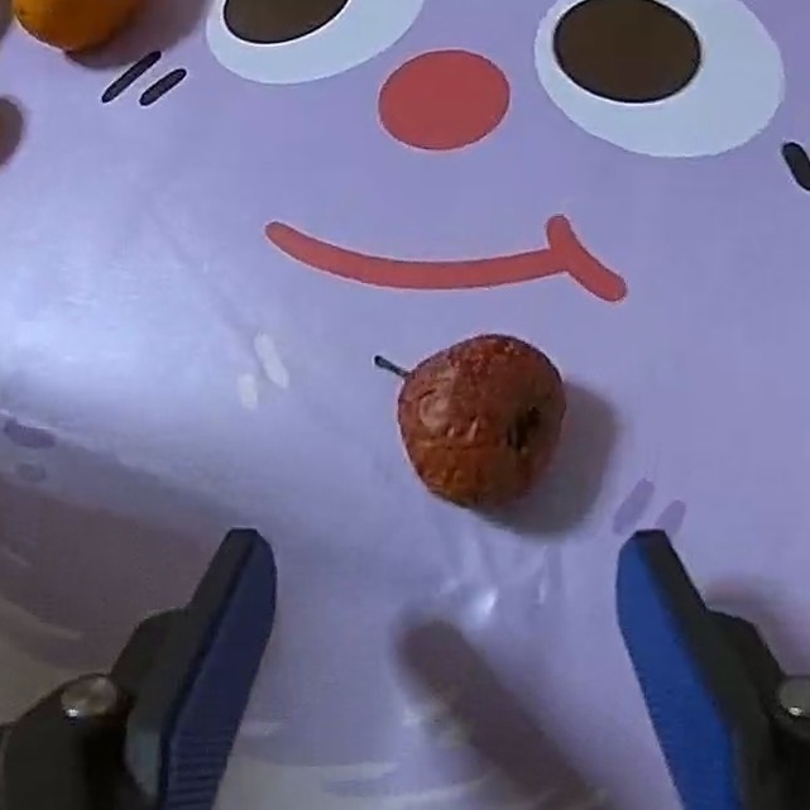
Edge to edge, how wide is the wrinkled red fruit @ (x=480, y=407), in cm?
3.1 cm

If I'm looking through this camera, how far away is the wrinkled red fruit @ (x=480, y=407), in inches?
5.2 in

